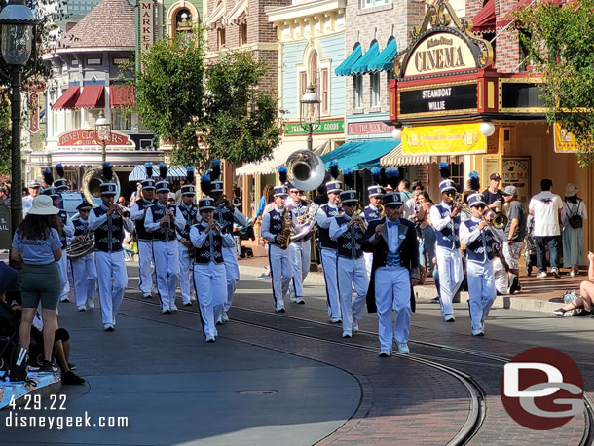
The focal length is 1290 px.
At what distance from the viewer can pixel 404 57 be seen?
1049 inches

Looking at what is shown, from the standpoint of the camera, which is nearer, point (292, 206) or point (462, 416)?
point (462, 416)

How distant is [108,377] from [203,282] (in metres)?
3.26

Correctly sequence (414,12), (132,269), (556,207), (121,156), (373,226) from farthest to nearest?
(121,156)
(414,12)
(132,269)
(556,207)
(373,226)

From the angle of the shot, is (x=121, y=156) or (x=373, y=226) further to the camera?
(x=121, y=156)

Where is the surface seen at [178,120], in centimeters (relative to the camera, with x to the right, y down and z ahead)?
(-338, -293, 3684)

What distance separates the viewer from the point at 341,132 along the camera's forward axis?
125 ft

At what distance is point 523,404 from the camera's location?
1044 centimetres

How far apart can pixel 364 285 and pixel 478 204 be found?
1.75m

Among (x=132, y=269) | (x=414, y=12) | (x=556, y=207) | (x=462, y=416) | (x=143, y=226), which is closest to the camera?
(x=462, y=416)

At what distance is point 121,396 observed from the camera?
1124 cm

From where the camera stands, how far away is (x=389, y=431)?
31.6ft

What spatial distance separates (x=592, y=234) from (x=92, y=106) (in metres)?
35.6

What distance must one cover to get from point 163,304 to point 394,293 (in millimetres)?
5541

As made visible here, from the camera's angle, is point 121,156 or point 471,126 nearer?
point 471,126

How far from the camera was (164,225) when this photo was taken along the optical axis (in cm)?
1870

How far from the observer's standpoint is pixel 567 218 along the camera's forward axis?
23766 mm

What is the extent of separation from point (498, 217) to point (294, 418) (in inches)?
275

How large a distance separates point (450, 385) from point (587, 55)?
8876 millimetres

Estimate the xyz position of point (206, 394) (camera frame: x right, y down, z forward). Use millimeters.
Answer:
(-793, 1513, 11367)

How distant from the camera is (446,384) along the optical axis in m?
11.9

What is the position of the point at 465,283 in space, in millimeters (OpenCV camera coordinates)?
(2272, 818, 17359)

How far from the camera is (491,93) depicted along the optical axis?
952 inches
